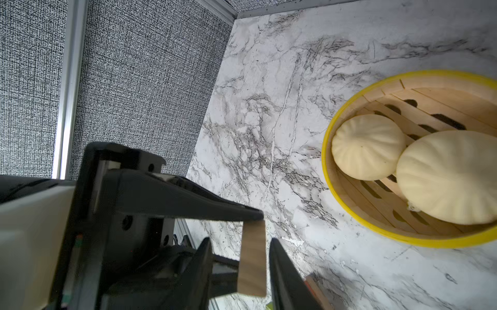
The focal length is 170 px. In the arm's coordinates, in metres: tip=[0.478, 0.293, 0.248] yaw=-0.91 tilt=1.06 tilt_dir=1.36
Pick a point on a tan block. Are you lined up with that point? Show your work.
Tan block: at (252, 260)
Spot straight below the gripper: (242, 246)
Offset right in the picture: about 0.008 m
Offset up in the picture: about -0.005 m
Picture right, in the arm's axes = (cos(yaw), sin(yaw)) = (cos(-0.91), sin(-0.91)) = (0.614, -0.790)
Picture up, in the arm's axes = (-sin(yaw), cos(yaw)) = (0.790, 0.614)
Move = offset right * picture right + offset up * picture up = 0.008 * (0.614, -0.790) + (-0.005) * (0.790, 0.614) = (0.001, -0.009) m
New position = tip + move = (0.478, 0.293) + (0.001, -0.009) = (0.479, 0.284) m
Length of the move = sqrt(0.001^2 + (-0.009)^2) = 0.009 m
Lined up (within 0.02 m)? 0.009 < 0.02, so yes
